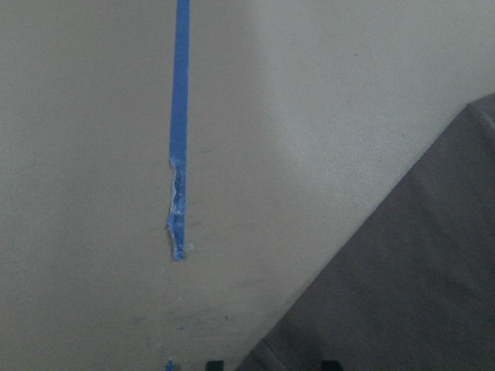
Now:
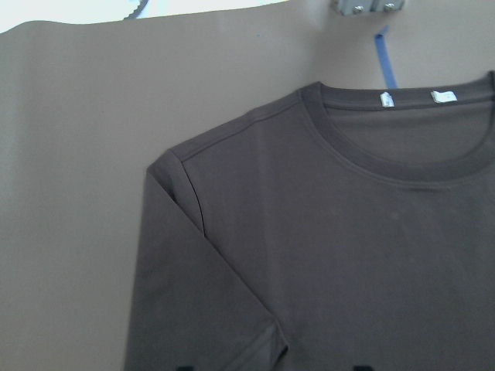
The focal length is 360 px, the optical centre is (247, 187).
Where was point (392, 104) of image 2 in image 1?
out of view
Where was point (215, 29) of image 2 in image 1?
out of view
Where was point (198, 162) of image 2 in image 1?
out of view
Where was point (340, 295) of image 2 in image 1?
out of view
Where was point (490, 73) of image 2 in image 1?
out of view
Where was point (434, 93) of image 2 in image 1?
out of view
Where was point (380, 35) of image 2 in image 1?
out of view
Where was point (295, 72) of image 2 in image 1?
out of view
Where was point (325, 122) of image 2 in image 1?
out of view
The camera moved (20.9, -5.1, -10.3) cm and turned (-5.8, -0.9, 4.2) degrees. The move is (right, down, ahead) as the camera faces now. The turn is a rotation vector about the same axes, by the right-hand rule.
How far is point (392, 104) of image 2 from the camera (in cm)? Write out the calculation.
Match in image 1: out of view, so can't triangulate
Depth ~ 34.3 cm
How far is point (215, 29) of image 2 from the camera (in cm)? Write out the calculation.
Match in image 1: out of view, so can't triangulate
Depth ~ 38.3 cm
